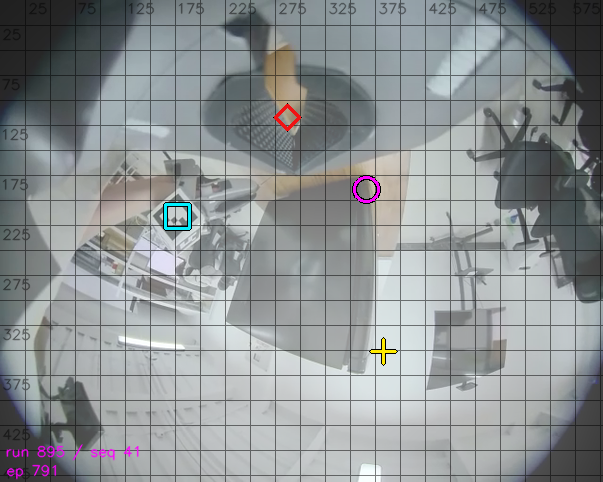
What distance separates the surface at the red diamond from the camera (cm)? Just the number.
28
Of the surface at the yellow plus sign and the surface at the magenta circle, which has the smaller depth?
surface at the magenta circle
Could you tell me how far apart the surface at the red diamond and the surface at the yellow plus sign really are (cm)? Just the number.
213
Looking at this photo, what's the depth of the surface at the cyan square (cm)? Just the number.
17
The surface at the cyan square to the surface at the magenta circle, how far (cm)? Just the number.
43
